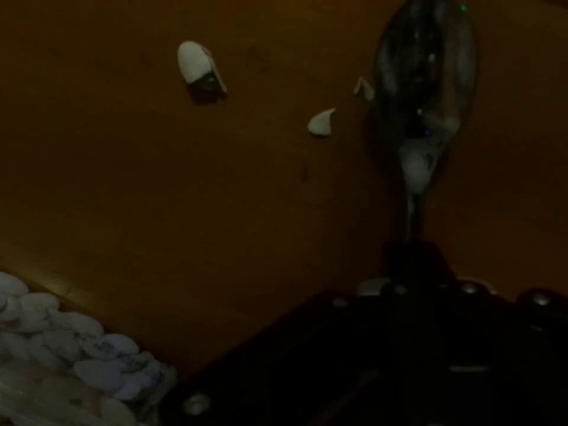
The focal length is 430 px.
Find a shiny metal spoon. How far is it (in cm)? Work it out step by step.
Location: (427, 55)
Edges: (377, 120), (465, 120)
Size in pixels = 465 - 377 = 88 px
Actual size: about 2.8 cm
Distance from the camera = focal length * actual size / size in pixels = 430 * 2.8 / 88 = 13.7 cm
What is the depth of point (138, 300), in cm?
19.3
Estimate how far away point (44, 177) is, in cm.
17.6
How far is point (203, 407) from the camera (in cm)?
8.3
